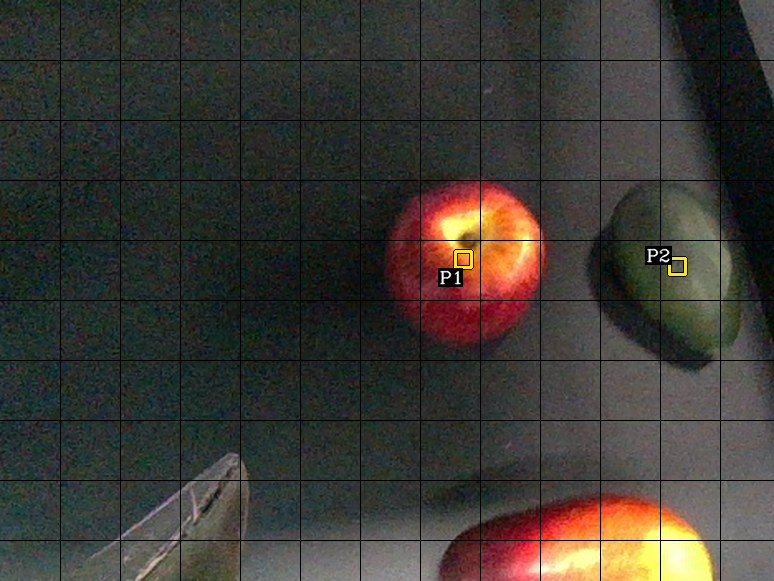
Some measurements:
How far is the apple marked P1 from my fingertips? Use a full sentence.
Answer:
The apple marked P1 lies roughly 21.8 centimeters from the fingertips.
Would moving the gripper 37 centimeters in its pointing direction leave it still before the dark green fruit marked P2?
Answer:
No
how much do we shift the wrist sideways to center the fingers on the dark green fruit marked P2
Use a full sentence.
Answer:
Centering the tool tip on the dark green fruit marked P2 calls for a sideways translation of 10.0 centimeters to the right.
